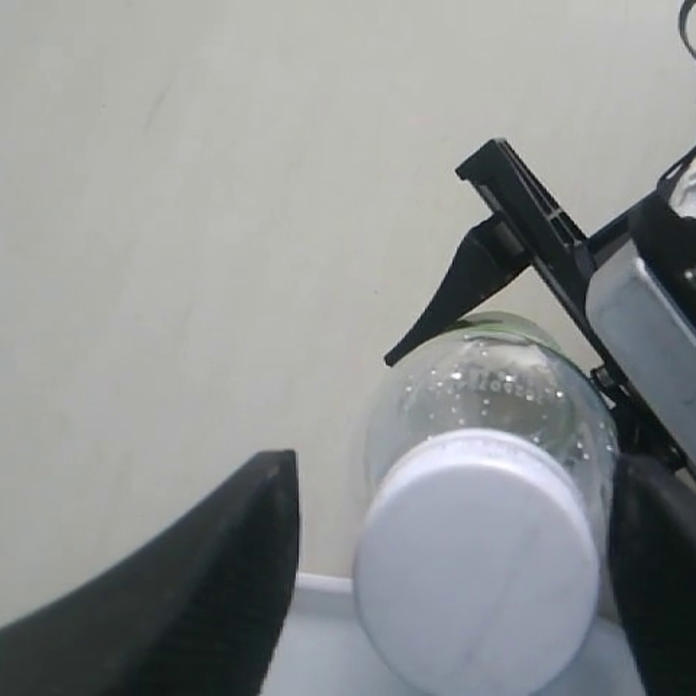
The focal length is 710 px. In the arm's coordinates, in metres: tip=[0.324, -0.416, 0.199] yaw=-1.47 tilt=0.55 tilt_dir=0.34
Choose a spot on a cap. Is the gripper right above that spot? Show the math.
Cap: pixel (474, 567)
Going straight down, the gripper lands at: (463, 506)
Error right in the image ≈ 0.002 m
Error up in the image ≈ -0.009 m
Image right, in the arm's axes = (cos(yaw), sin(yaw)) = (cos(-1.47), sin(-1.47)) = (0.101, -0.995)
Image up, in the arm's axes = (-sin(yaw), cos(yaw)) = (0.995, 0.101)
Move = error right × image right + error up × image up = 0.002 × (0.101, -0.995) + (-0.009) × (0.995, 0.101) = (-0.009, -0.003) m
Goal = tip + move = (0.324, -0.416) + (-0.009, -0.003) = (0.315, -0.419) m
Length of the move = √((-0.009)² + (-0.003)²) = 0.009 m
Lined up (within 0.02 m)? 0.009 < 0.02, so yes
